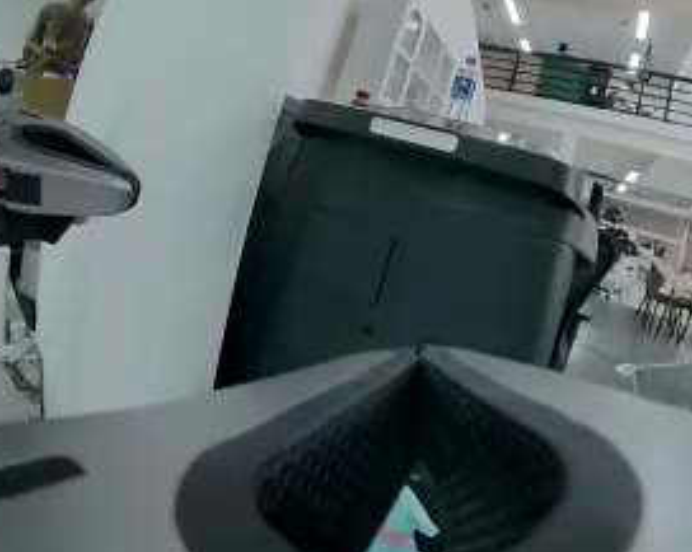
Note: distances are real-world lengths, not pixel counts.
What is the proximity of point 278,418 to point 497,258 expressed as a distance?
49.7 cm

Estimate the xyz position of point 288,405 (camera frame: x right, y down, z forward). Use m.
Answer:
(-0.012, 0.028, 0.086)

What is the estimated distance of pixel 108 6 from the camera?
0.445 m

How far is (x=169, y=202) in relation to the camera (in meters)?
0.500

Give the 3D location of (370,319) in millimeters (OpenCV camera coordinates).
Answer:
(36, 67, 608)

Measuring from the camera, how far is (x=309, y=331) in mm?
663

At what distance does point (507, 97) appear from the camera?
5019 millimetres

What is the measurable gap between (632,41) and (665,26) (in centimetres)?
55.0

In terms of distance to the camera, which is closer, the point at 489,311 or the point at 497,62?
the point at 489,311

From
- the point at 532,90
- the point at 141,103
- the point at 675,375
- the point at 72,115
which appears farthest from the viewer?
the point at 532,90

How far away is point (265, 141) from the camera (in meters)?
0.575

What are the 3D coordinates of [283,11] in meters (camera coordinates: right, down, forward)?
(-0.107, -0.378, 0.479)

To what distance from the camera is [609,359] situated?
2658 millimetres

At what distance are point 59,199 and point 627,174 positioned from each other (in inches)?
251.75

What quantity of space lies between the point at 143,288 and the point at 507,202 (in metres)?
0.520

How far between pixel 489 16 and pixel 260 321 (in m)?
6.488

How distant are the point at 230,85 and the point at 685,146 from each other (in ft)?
19.150

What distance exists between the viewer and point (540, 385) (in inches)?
3.30

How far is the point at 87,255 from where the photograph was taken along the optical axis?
453 mm

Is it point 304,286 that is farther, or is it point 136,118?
point 304,286

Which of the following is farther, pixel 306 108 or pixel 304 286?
pixel 304 286

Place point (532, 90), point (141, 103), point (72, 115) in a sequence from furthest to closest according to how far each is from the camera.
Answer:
point (532, 90) > point (72, 115) > point (141, 103)

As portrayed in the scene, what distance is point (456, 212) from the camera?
0.529m
